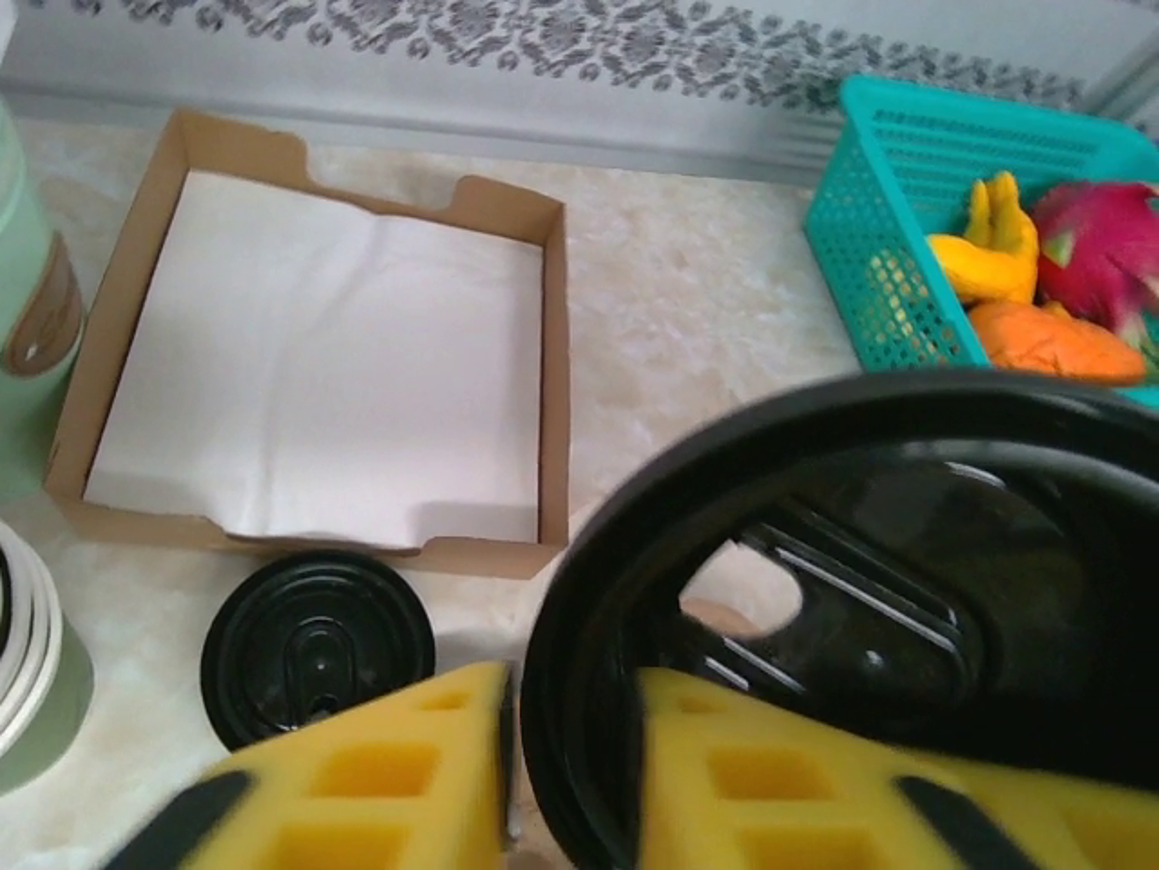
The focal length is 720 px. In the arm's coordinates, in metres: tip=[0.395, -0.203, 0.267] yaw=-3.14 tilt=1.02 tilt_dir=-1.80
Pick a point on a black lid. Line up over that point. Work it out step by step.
Black lid: at (853, 617)
Spot straight below the gripper: (573, 701)
Offset right in the image ≈ 0.029 m
Offset up in the image ≈ 0.009 m
Image right, in the arm's axes = (cos(yaw), sin(yaw)) = (cos(-3.14), sin(-3.14)) = (-1.000, -0.002)
Image up, in the arm's axes = (-sin(yaw), cos(yaw)) = (0.002, -1.000)
Move = offset right × image right + offset up × image up = 0.029 × (-1.000, -0.002) + 0.009 × (0.002, -1.000) = (-0.029, -0.009) m
New position = tip + move = (0.395, -0.203) + (-0.029, -0.009) = (0.366, -0.212) m
Length of the move = √((-0.029)² + (-0.009)²) = 0.030 m
Lined up before the move (within 0.02 m)? 0.030 ≥ 0.02, so no
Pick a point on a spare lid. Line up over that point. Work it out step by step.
Spare lid: at (317, 646)
Spot straight below the gripper: (573, 701)
Offset right in the image ≈ -0.028 m
Offset up in the image ≈ 0.056 m
Image right, in the arm's axes = (cos(yaw), sin(yaw)) = (cos(-3.14), sin(-3.14)) = (-1.000, -0.002)
Image up, in the arm's axes = (-sin(yaw), cos(yaw)) = (0.002, -1.000)
Move = offset right × image right + offset up × image up = -0.028 × (-1.000, -0.002) + 0.056 × (0.002, -1.000) = (0.028, -0.056) m
New position = tip + move = (0.395, -0.203) + (0.028, -0.056) = (0.423, -0.259) m
Length of the move = √(0.028² + (-0.056)²) = 0.063 m
Lined up before the move (within 0.02 m)? 0.063 ≥ 0.02, so no
